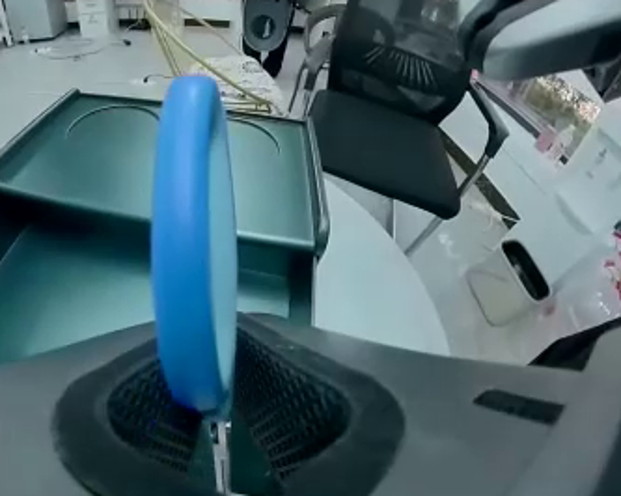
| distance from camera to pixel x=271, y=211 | 19.1 centimeters |
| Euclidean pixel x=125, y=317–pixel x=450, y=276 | 145.7 centimeters |
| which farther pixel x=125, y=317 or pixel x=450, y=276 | pixel x=450, y=276 |
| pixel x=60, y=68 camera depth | 145.9 centimeters |
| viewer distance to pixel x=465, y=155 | 200.4 centimeters |
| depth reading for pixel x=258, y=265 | 21.8 centimeters |
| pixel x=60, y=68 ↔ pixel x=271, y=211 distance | 287.7 centimeters |
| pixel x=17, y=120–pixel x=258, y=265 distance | 213.5 centimeters |
